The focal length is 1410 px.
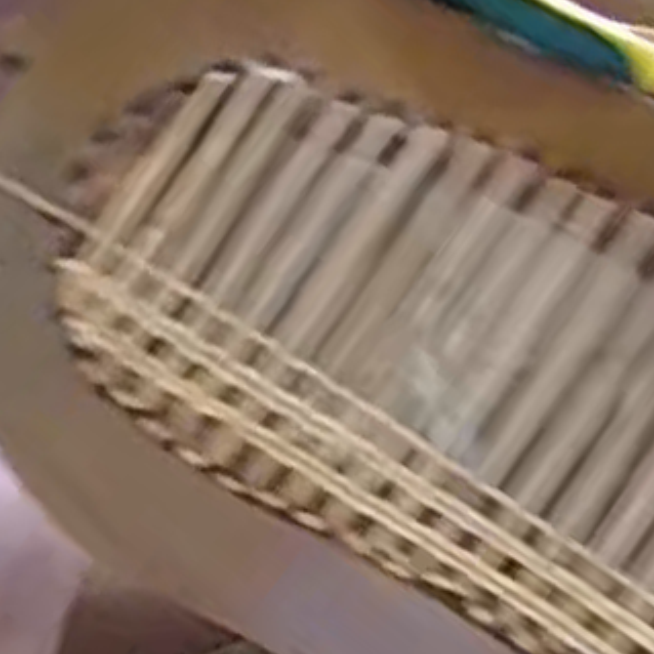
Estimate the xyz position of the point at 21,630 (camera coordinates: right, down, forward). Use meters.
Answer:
(-0.117, 0.116, 0.539)

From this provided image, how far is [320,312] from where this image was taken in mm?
443

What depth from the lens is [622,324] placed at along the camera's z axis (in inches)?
16.71

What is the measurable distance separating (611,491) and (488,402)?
0.144ft

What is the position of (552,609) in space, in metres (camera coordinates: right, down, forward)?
(0.065, 0.082, 0.412)

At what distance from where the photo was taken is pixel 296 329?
17.47 inches

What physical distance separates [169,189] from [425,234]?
3.29 inches

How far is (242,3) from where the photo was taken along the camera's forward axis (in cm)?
46.0

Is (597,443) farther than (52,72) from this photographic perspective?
No

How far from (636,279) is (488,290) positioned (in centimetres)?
4.4

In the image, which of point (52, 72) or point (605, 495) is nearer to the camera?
point (605, 495)

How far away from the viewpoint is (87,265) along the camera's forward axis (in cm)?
45.5

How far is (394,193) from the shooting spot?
0.44 m

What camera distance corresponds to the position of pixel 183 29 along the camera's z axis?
460 millimetres

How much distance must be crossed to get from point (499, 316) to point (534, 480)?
5.1cm

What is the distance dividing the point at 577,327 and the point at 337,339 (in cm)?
7.3

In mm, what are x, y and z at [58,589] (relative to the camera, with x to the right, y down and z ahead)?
(-109, 106, 569)

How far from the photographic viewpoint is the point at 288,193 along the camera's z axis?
450mm

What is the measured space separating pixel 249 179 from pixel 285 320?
47 mm

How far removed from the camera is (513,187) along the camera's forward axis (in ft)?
1.43
